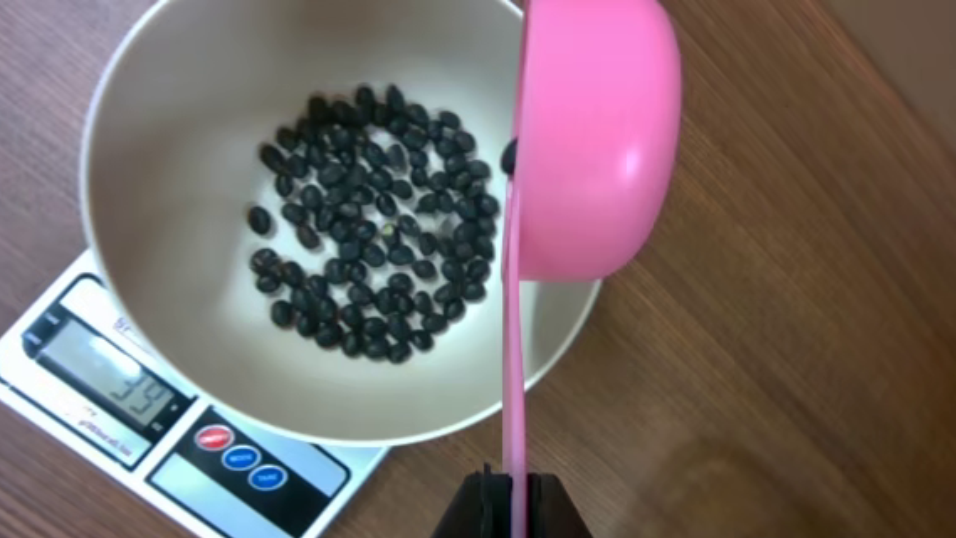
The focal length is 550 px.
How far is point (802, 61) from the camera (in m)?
0.36
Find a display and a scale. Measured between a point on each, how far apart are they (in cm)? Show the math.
Display: at (79, 352), depth ≈ 22.4 cm
Scale: at (252, 486), depth ≈ 23.8 cm
Gap across the image ≈ 8.9 cm
Depth gap = 23.8 - 22.4 = 1.4 cm
Total distance = √(gap across the image² + depth gap²) = √(8.9² + 1.4²) = 9.0 cm
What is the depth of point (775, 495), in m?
0.33
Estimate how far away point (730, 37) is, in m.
0.34
